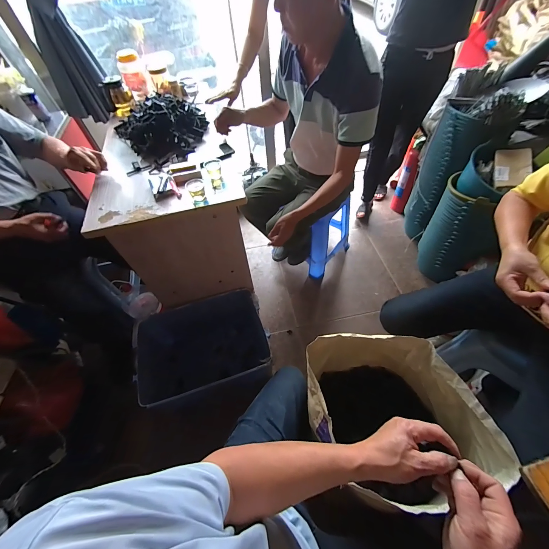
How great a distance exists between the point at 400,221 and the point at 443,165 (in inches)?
18.91

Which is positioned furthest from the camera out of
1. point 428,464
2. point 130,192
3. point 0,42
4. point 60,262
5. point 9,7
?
point 0,42

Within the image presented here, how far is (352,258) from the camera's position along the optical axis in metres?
1.508

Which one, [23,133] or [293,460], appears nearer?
[293,460]

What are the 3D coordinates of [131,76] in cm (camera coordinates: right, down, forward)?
(-64.6, -89.6, 116.9)

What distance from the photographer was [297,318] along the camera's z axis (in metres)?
1.340

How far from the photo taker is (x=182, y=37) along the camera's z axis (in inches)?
51.83

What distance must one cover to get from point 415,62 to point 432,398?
1391 millimetres

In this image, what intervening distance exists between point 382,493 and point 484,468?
0.224 m

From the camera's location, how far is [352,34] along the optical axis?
0.675 m

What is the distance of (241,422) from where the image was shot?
0.580 m

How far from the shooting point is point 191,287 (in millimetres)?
1089

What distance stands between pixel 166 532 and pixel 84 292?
43.01 inches

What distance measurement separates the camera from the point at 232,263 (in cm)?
100.6

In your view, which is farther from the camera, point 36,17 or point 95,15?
point 95,15

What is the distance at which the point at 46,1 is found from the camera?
1.016 m

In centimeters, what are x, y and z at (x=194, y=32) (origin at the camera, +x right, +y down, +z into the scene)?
(-40.5, -122.9, 131.4)

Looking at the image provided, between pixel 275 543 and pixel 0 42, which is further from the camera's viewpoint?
pixel 0 42

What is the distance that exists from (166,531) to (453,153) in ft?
4.867

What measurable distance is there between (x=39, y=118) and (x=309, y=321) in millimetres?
1726

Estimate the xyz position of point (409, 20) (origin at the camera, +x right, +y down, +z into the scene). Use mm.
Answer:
(560, -1056, 1072)

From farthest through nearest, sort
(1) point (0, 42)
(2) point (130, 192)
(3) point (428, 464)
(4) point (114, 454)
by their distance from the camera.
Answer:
(1) point (0, 42)
(4) point (114, 454)
(2) point (130, 192)
(3) point (428, 464)

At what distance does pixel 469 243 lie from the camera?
1.131 m
